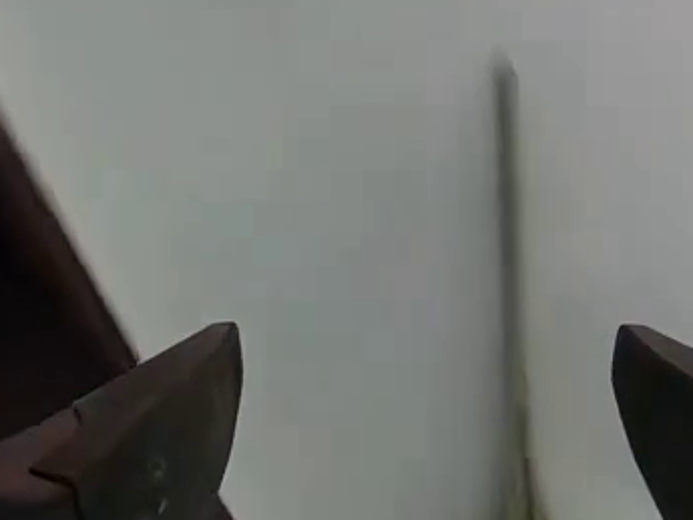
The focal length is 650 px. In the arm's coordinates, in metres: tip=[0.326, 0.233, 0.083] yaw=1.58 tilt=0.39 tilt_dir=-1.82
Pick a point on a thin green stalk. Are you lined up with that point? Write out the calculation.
Thin green stalk: at (507, 284)
Where the gripper would land: (512, 247)
Error right in the image ≈ -0.001 m
Error up in the image ≈ -0.011 m
Image right, in the arm's axes = (cos(yaw), sin(yaw)) = (cos(1.58), sin(1.58)) = (-0.009, 1.000)
Image up, in the arm's axes = (-sin(yaw), cos(yaw)) = (-1.000, -0.009)
Move = error right × image right + error up × image up = -0.001 × (-0.009, 1.000) + (-0.011) × (-1.000, -0.009) = (0.011, -0.001) m
Goal = tip + move = (0.326, 0.233) + (0.011, -0.001) = (0.337, 0.232) m
Length of the move = √(0.011² + (-0.001)²) = 0.011 m
Lined up (within 0.02 m)? 0.011 < 0.02, so yes
